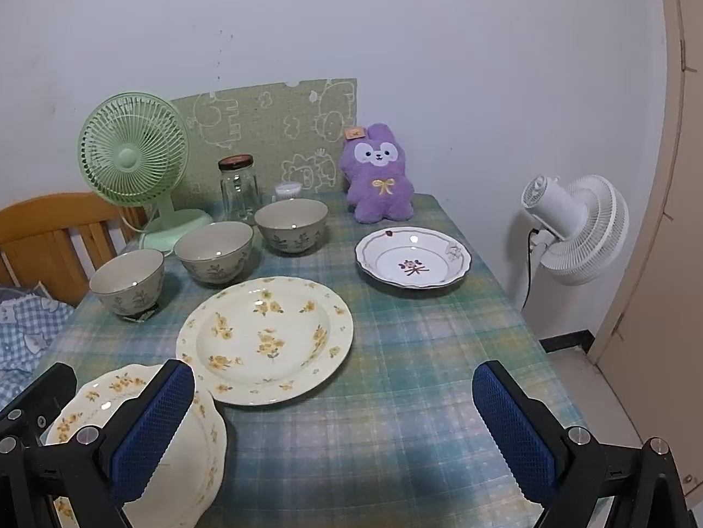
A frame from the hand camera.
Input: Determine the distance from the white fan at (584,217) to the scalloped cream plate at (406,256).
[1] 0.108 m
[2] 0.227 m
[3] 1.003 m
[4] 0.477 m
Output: [4]
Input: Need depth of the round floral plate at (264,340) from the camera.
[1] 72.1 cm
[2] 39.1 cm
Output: [2]
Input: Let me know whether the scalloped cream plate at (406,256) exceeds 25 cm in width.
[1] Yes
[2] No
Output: [2]
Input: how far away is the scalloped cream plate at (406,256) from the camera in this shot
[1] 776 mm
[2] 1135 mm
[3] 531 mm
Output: [3]
